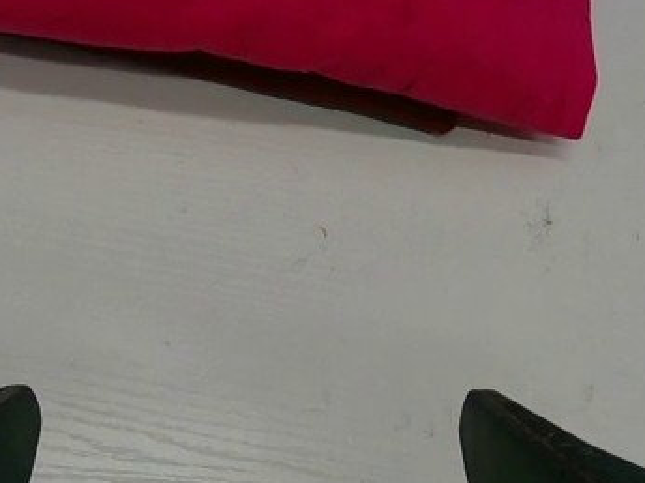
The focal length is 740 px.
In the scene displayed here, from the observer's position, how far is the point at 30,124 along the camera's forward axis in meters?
0.272

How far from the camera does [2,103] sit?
27.3 centimetres

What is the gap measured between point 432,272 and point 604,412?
0.084m

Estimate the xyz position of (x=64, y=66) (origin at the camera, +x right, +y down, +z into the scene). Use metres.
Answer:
(-0.100, -0.067, 0.285)

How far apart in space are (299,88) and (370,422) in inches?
5.28

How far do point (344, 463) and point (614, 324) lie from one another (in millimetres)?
126

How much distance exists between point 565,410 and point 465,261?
0.068 metres

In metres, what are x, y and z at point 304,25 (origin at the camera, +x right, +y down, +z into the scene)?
(-0.007, -0.074, 0.261)

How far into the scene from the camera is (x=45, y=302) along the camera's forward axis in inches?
9.65

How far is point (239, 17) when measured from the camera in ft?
0.839

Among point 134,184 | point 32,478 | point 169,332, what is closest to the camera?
point 32,478

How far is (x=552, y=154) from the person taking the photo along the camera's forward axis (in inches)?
12.78

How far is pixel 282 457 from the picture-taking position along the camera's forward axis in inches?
9.52

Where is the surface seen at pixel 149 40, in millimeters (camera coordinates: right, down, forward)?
(-60, -69, 258)

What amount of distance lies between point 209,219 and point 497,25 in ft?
0.417

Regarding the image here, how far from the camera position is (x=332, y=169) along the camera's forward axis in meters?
0.294

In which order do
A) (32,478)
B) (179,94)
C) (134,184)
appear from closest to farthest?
1. (32,478)
2. (134,184)
3. (179,94)

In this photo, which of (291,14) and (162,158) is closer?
(291,14)

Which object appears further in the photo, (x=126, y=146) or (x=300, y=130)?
(x=300, y=130)

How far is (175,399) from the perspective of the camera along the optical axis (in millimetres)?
242

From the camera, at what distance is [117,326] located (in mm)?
247

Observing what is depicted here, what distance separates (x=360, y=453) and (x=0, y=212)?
0.153 metres

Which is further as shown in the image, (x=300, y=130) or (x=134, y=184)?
(x=300, y=130)
